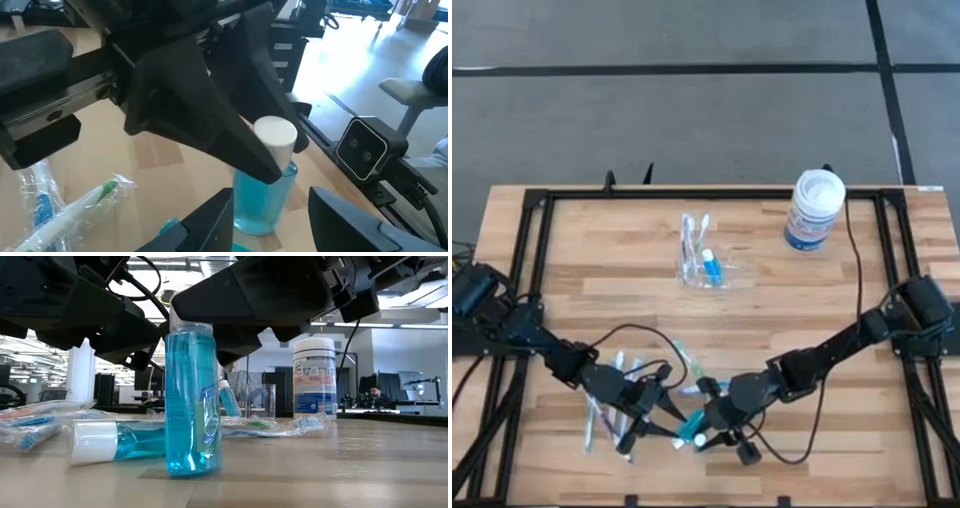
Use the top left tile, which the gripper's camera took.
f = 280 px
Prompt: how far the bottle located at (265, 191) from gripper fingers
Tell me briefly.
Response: 49 mm in a straight line.

